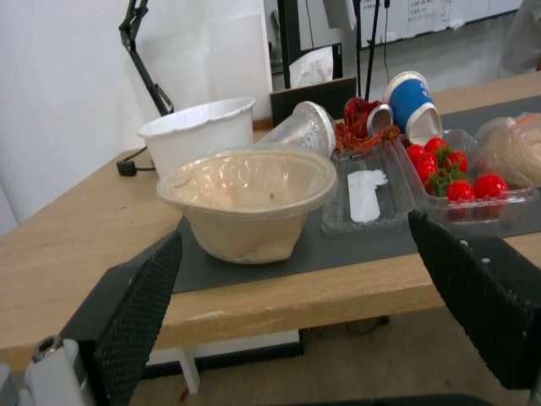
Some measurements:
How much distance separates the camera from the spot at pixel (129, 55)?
Depth: 776mm.
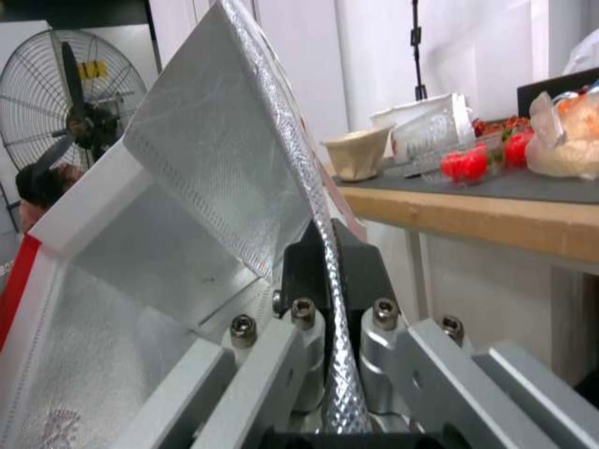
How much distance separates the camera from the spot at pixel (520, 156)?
Depth: 364mm.
